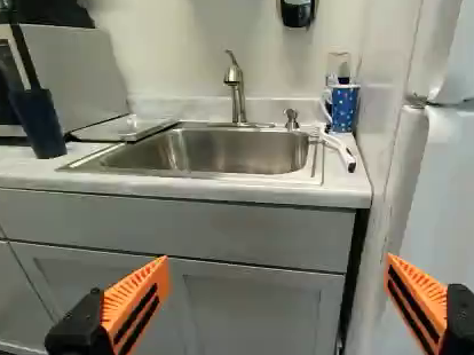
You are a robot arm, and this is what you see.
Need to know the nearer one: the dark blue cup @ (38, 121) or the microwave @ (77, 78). The dark blue cup.
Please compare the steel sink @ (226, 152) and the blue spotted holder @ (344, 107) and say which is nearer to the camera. Pretty sure it's the blue spotted holder.
